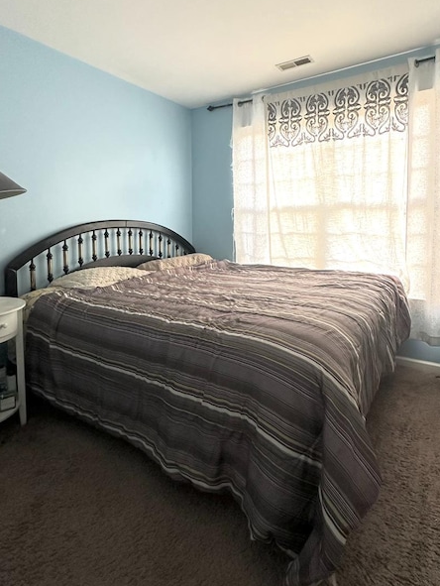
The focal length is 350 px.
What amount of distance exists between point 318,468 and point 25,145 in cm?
252

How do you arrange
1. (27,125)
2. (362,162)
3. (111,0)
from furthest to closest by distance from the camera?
(362,162)
(27,125)
(111,0)

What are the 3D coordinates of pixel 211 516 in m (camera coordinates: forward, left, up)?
(1.48, 0.03, -0.84)

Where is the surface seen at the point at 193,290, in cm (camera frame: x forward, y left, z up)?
(232, 17, 4)

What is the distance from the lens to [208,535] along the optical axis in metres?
1.39

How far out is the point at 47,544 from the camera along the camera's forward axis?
1.35 meters

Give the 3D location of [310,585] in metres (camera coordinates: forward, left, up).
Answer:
(1.12, -0.25, -0.81)

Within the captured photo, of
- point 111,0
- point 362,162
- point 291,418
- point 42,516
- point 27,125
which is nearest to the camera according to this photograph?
point 291,418

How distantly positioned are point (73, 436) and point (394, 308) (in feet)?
6.72

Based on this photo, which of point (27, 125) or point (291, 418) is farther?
point (27, 125)

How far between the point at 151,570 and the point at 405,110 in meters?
3.20

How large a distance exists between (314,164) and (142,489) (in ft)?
9.09

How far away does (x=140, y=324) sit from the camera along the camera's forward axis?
1709 millimetres

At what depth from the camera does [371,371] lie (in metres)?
1.72

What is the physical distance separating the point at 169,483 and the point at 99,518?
303mm

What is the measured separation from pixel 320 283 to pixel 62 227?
1.95 m

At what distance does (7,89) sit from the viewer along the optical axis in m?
2.15

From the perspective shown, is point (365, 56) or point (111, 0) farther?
point (365, 56)

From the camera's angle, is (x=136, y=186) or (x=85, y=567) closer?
(x=85, y=567)

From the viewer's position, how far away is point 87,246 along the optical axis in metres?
2.83

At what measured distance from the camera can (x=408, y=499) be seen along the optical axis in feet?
5.20

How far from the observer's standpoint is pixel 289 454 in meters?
1.20

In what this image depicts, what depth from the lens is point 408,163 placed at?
2.68m
